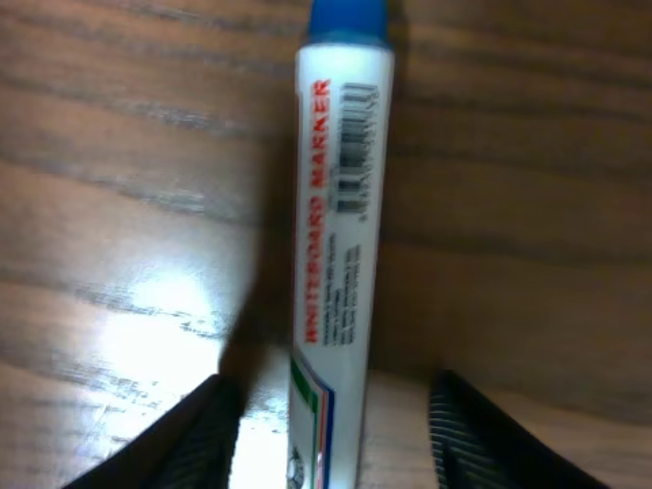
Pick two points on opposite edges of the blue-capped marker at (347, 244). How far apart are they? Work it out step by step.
Actual size ≈ 1.4 cm
Opposite edges: (296, 243), (376, 245)
Size in pixels = sqrt((376 - 296)^2 + (245 - 243)^2) = 80 px
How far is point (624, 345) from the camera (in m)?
0.10
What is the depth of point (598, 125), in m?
0.09
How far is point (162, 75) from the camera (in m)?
0.08
